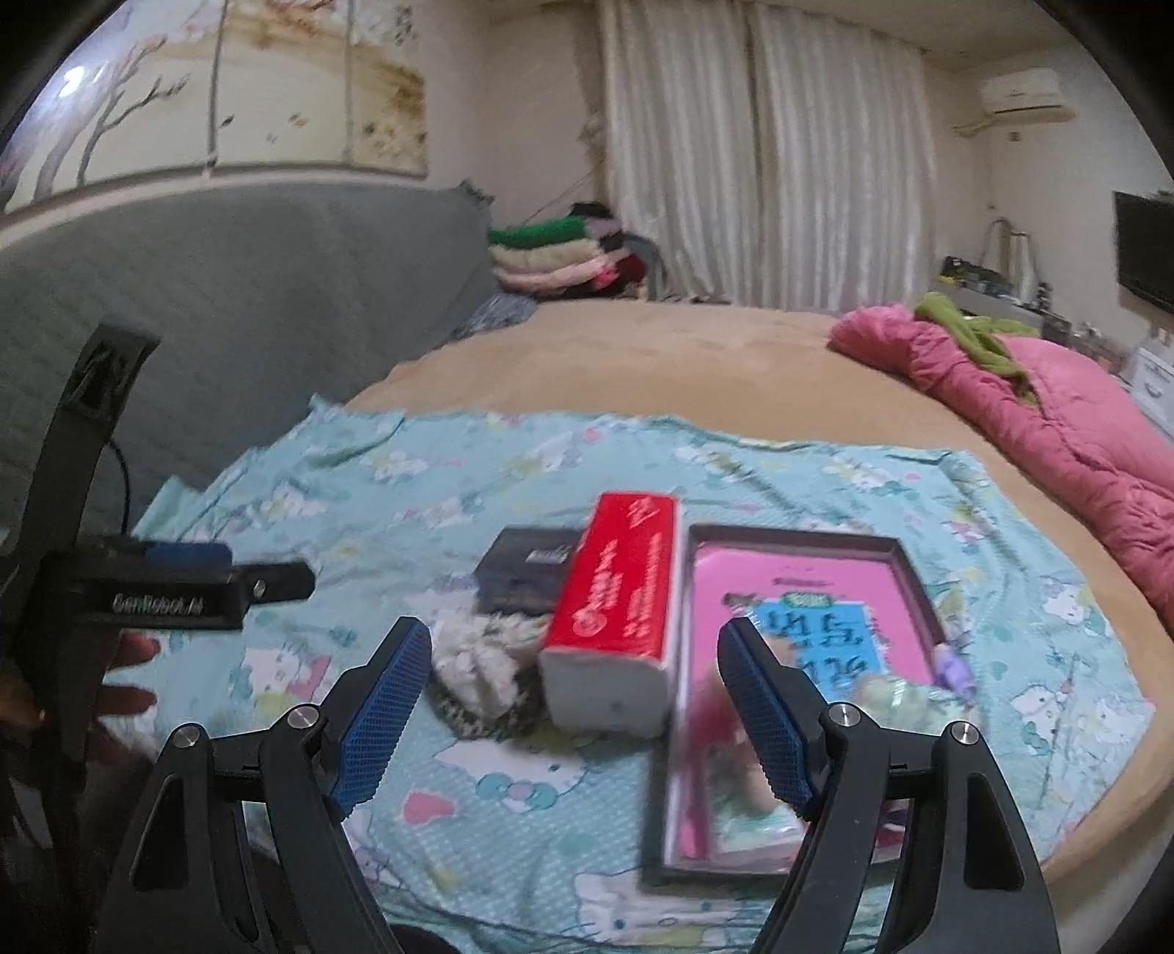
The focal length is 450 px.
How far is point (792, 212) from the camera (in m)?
2.157
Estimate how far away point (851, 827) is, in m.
0.044
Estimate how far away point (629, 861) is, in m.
0.197
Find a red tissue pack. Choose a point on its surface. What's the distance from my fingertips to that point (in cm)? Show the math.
Where the fingertips would meet: at (582, 627), depth ≈ 12.9 cm
Red tissue pack: at (609, 650), depth ≈ 23.9 cm
Forward = object depth - fingertip depth = 23.9 - 12.9 = 11.0 cm
Right of the fingertips ≈ 1.6 cm
Down from the fingertips ≈ 4.4 cm
Distance = √(forward² + right² + down²) = √(11.0² + 1.6² + 4.4²) = 12.0 cm
